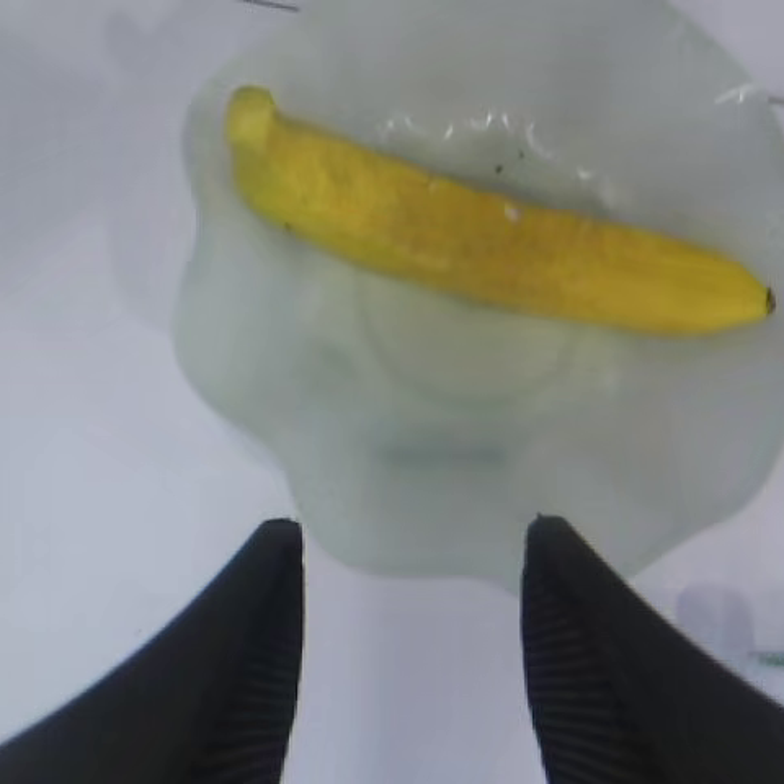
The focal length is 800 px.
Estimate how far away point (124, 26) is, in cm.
27.7
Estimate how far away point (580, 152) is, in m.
0.309
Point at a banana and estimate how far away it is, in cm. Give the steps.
Location: (402, 221)
Opposite edges: (230, 148), (728, 327)
Size in the image = √((728 − 230)² + (327 − 148)²) = 529 px
Real size ≈ 18.9 cm
Depth = focal length × real size ÷ size in the image = 800 × 18.9 ÷ 529 = 28.6 cm
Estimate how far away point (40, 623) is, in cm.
26.2
